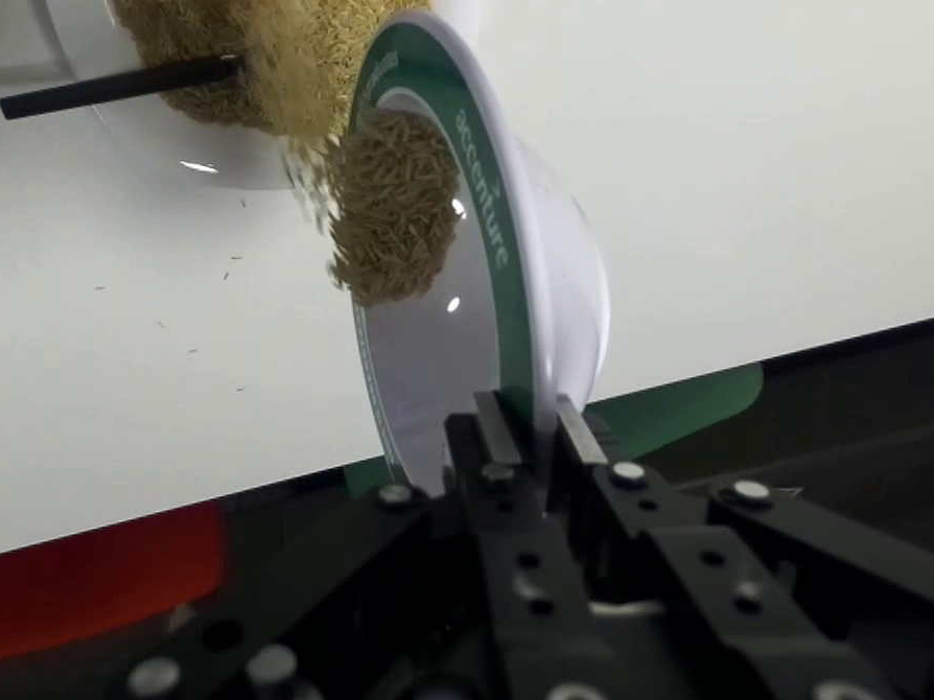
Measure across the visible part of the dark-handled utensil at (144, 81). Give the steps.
Physical span ≈ 12.6 cm
Edges: (0, 108), (242, 63)
Span in the image = √((242 − 0)² + (108 − 63)²) = 246 px
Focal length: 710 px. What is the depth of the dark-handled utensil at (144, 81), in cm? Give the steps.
Depth = focal length × physical span ÷ span in the image = 710 × 12.6 ÷ 246 = 36.4 cm
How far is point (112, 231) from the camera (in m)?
0.492
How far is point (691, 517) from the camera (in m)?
0.113
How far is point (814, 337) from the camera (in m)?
0.712
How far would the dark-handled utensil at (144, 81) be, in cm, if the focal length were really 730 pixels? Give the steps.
Depth = focal length × physical span ÷ span in the image = 730 × 12.6 ÷ 246 = 37.4 cm
